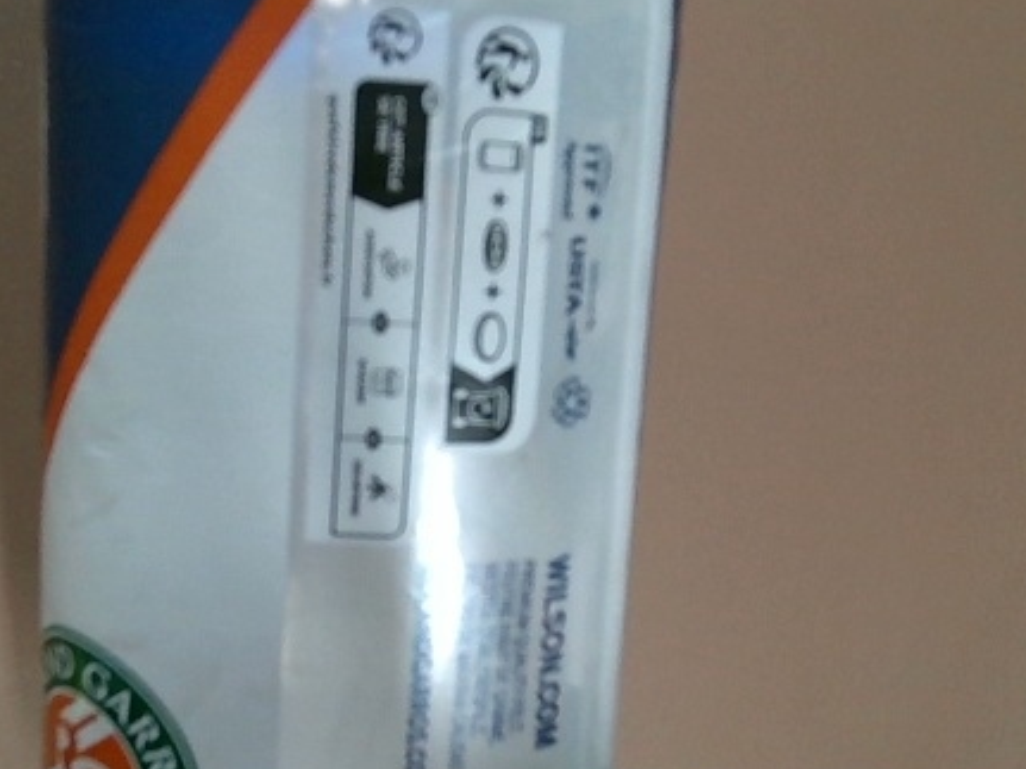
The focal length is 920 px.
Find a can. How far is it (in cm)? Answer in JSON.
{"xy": [360, 48], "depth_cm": 8.1}
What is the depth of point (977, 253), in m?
0.317
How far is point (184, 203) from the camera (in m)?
0.084
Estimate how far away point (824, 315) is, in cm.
30.3
